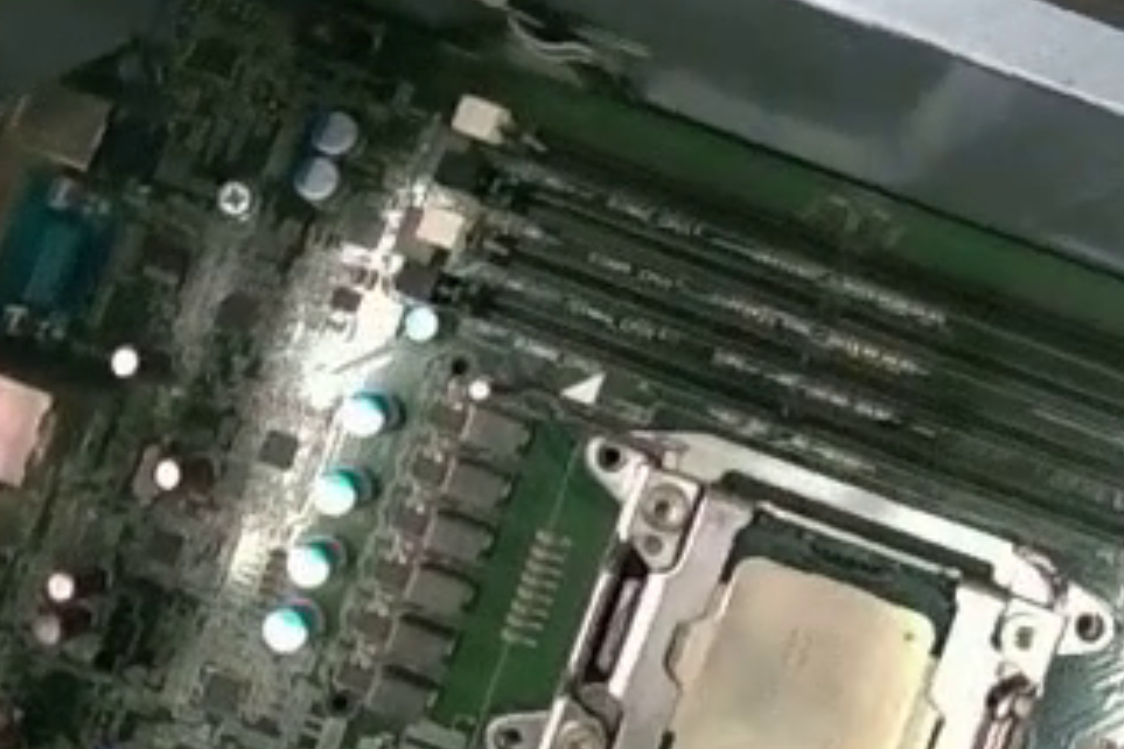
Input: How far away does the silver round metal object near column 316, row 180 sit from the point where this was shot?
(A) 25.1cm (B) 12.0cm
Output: A
